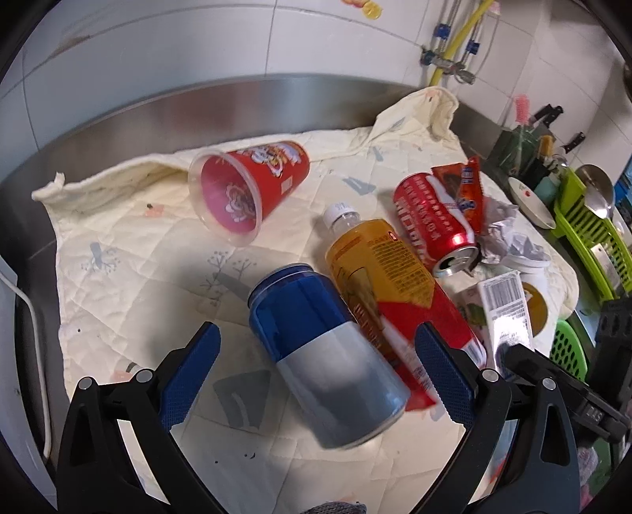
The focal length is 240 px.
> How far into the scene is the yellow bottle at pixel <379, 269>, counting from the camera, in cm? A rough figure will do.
16
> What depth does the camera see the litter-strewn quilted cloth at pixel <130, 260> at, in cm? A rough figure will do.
19
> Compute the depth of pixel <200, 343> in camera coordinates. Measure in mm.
88
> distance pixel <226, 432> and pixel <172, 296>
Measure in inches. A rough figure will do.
5
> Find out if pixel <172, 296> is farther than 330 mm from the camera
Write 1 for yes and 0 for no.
0
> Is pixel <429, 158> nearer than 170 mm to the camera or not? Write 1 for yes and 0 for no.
0
